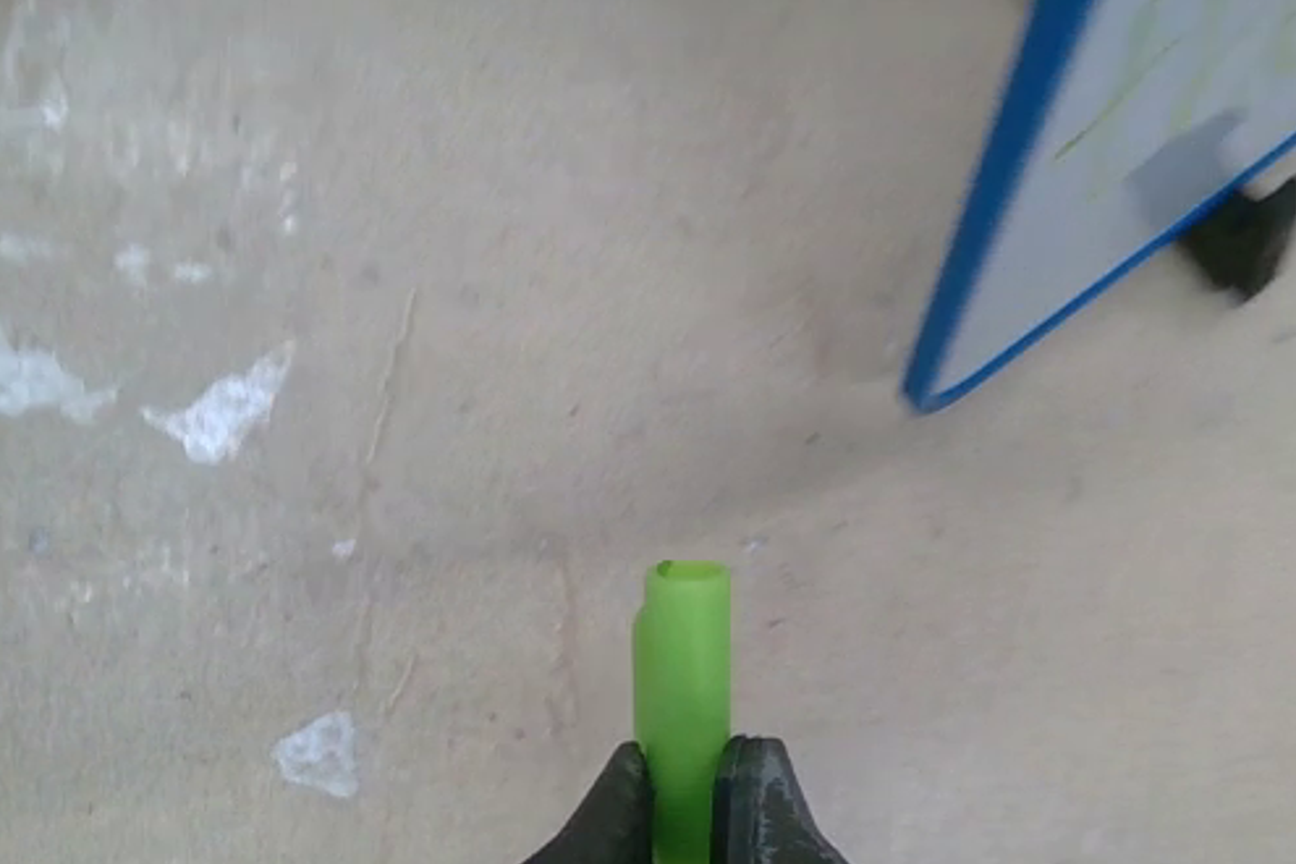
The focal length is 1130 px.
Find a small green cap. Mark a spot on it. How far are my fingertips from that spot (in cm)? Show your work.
Where the fingertips would meet: pixel (708, 755), depth ~ 14.8 cm
Small green cap: pixel (682, 663), depth ~ 13.9 cm
Forward = object depth - fingertip depth = 13.9 - 14.8 = -0.9 cm
Right of the fingertips ~ -0.3 cm
Down from the fingertips ~ -1.3 cm
Total distance = sqrt(forward**2 + right**2 + down**2) = sqrt((-0.9)**2 + (-0.3)**2 + (-1.3)**2) = 1.6 cm
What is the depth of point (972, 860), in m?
0.259
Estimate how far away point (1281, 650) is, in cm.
27.7
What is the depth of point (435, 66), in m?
0.227
